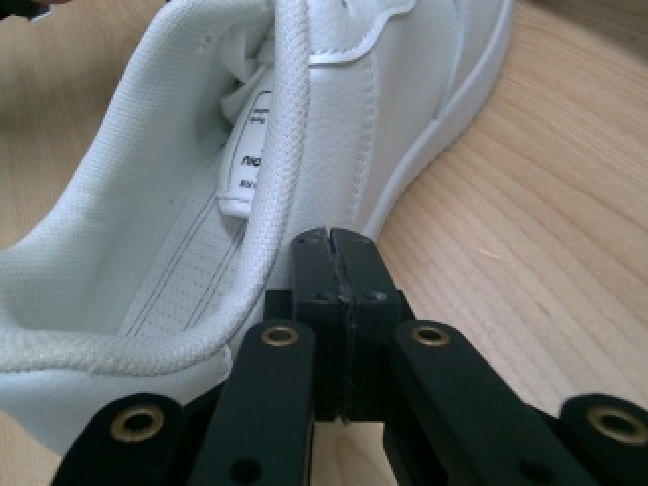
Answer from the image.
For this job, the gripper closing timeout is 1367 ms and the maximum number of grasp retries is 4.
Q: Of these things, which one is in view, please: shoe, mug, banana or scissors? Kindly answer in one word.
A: Shoe
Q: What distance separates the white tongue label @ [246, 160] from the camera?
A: 17.2 cm.
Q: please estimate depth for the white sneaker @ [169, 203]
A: 18.4 cm.
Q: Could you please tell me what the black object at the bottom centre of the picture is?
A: A robot gripper
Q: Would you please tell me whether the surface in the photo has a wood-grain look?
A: Yes, the surface has a wood-grain look.
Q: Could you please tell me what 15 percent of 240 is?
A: It is 36
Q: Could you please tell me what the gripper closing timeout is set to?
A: The gripper closing timeout is set to 1367 ms.
